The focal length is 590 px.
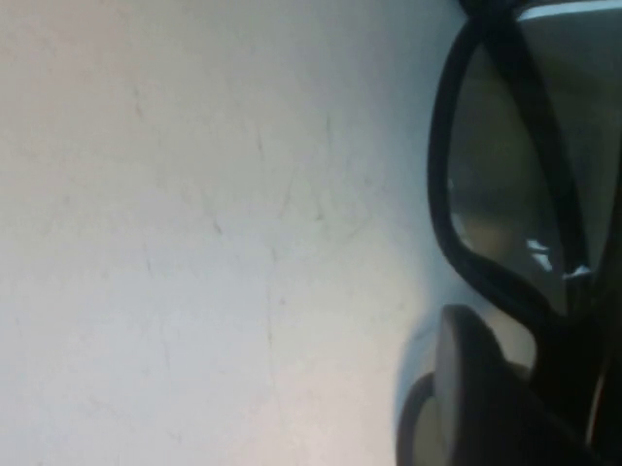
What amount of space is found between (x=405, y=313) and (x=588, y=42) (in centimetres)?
7.0

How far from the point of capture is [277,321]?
146 mm

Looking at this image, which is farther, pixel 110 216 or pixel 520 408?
pixel 110 216

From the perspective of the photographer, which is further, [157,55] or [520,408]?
[157,55]

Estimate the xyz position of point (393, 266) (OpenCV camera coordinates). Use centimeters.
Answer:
(2.0, 0.5, 14.0)

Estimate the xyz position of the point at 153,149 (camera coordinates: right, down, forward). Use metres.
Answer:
(-0.035, -0.022, 0.133)

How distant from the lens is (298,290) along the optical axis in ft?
0.470

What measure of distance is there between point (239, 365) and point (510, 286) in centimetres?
6.9

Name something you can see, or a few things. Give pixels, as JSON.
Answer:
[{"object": "glasses", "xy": [504, 194]}]

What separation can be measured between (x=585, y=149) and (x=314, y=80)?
5.9 centimetres

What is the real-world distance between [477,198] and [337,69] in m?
0.042

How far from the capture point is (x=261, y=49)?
12.5cm

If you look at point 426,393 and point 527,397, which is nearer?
point 527,397

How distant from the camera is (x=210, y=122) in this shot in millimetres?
130

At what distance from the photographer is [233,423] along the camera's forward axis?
156 mm

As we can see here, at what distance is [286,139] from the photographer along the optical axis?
13.1 cm

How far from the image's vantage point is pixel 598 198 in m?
0.128

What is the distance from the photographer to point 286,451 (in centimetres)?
15.8
